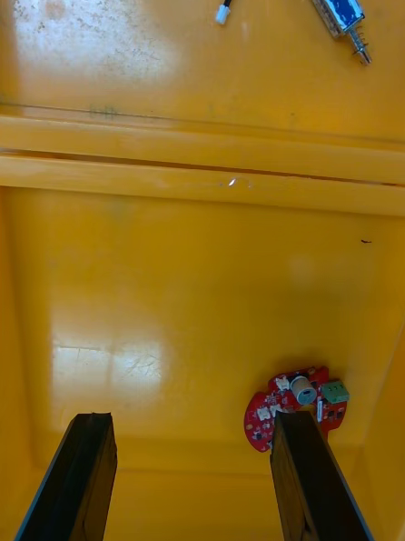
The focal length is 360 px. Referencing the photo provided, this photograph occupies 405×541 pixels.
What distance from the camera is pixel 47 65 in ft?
0.679

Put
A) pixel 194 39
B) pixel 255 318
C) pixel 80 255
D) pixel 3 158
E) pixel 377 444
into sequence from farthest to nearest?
pixel 377 444 → pixel 255 318 → pixel 80 255 → pixel 194 39 → pixel 3 158

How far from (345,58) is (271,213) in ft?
0.337

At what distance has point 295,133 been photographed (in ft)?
0.740

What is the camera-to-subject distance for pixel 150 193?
17.4 centimetres

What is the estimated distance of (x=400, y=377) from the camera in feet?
0.940

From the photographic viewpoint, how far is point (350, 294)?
0.272 metres

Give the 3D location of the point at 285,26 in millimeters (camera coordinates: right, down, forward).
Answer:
(49, -143, 202)

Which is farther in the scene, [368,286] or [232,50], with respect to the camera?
[368,286]

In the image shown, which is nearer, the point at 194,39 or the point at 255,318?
the point at 194,39

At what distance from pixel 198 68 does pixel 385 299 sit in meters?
0.213

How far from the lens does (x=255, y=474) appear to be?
34.2 centimetres

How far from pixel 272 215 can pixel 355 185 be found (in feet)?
0.251

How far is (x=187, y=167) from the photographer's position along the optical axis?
0.565 ft

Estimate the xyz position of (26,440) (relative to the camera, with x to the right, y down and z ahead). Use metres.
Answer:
(-0.154, 0.149, 0.314)

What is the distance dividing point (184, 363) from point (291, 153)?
189mm

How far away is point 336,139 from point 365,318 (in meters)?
0.139

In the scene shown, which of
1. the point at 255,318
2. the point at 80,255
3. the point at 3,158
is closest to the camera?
the point at 3,158

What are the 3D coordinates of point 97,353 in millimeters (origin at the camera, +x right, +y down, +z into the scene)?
(-84, 66, 287)

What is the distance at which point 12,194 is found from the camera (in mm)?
237

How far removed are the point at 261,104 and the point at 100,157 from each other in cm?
11.1

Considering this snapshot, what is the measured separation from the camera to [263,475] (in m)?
0.342

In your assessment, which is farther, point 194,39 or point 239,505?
point 239,505
